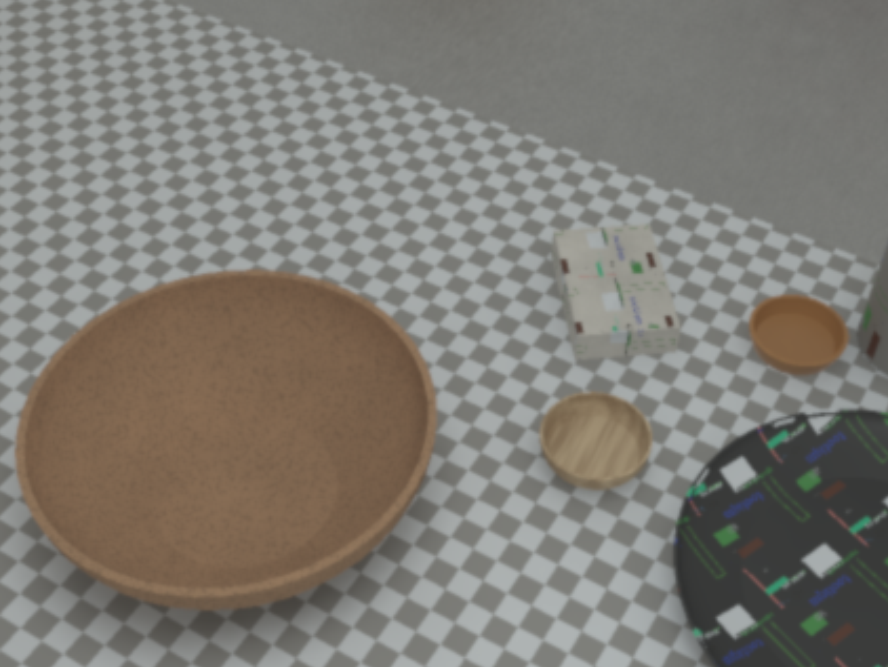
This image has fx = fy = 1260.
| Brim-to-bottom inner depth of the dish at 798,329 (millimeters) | 11 millimeters |
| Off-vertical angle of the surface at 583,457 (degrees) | 90° |
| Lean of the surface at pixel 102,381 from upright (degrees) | 35° |
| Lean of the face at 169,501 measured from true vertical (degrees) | 90° |
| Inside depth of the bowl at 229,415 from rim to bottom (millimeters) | 62 millimeters |
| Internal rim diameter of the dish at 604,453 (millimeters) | 57 millimeters |
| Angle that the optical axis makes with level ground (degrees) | 47° |
